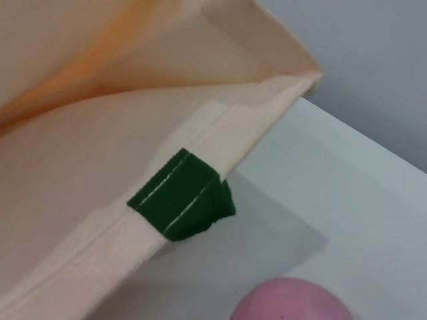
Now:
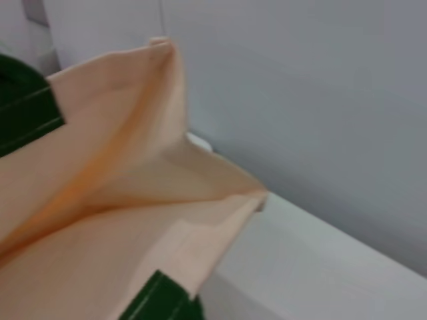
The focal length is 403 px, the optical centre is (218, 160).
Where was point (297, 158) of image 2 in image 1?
[336, 61]
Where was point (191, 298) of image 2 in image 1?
[221, 179]
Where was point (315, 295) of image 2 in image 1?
[341, 204]
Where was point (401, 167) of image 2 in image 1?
out of view
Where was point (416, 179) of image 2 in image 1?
out of view
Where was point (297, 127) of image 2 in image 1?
[343, 23]
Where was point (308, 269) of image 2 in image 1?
[335, 178]
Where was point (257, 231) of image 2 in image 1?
[283, 135]
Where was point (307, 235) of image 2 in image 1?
[337, 143]
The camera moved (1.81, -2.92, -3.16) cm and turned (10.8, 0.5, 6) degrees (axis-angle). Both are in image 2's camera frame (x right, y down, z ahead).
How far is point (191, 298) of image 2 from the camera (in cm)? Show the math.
Match in image 1: (221, 179)
Lens distortion: small
Corrected for the turn = (221, 179) rotated by (-10.8, -0.5, -6) degrees = (224, 256)
Disparity in y = 256 - 298 = -42 px
Pixels from centre = 256 - 160 = 96 px
Depth = (focal length * move down - pixels from centre * move ahead) / disparity = (403 * (-2.92) - 96 * (-3.16)) / (-42) = (-1176.76 - (-303.36)) / (-42) = -873.4 / (-42) = 20.8 cm
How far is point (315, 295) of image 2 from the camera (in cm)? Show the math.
Match in image 1: (341, 204)
Lens distortion: small
Corrected for the turn = (341, 204) rotated by (-10.8, -0.5, -6) degrees = (350, 269)
Disparity in x = 350 - 315 = 35 px
Pixels from centre = 350 - 218 = 132 px
Depth = (focal length * move right - pixels from centre * move ahead) / disparity = (403 * 1.81 - 132 * (-3.16)) / 35 = (729.43 - (-417.12)) / 35 = 1146.55 / 35 = 32.8 cm
